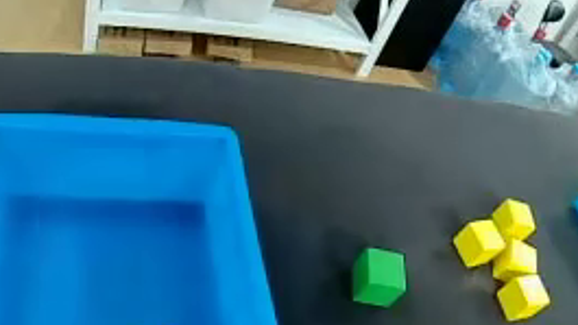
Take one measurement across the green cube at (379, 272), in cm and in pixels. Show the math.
Actual size ≈ 4.2 cm
Opposite edges: (379, 249), (379, 306)
Size in the image = 306 − 249 = 57 px
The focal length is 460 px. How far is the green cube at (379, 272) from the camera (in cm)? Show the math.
Distance from the camera = focal length × actual size ÷ size in the image = 460 × 4.2 ÷ 57 = 33.9 cm
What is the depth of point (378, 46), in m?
1.83
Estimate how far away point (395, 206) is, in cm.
41.0
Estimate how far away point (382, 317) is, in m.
0.33
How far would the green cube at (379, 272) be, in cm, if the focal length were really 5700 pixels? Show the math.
Distance from the camera = focal length × actual size ÷ size in the image = 5700 × 4.2 ÷ 57 = 420.0 cm
